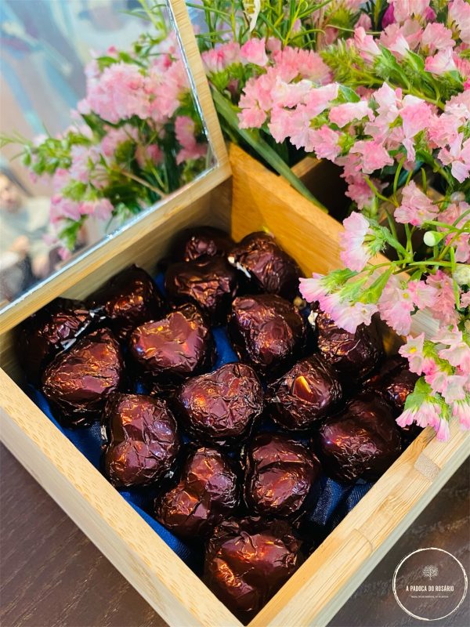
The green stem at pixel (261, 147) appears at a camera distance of 15.8 in.
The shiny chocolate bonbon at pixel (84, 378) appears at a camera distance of 14.4 in.
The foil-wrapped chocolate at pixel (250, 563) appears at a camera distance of 13.2 in.
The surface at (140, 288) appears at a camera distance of 15.6 in.
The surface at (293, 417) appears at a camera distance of 14.6 in.
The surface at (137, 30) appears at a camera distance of 15.7 in.
